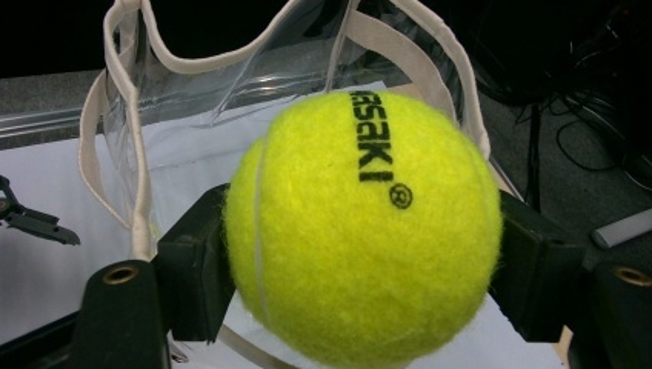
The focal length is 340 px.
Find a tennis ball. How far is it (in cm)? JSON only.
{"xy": [363, 219], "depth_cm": 6.0}
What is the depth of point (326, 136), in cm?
6.8
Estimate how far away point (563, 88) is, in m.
1.492
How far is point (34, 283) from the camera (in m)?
0.299
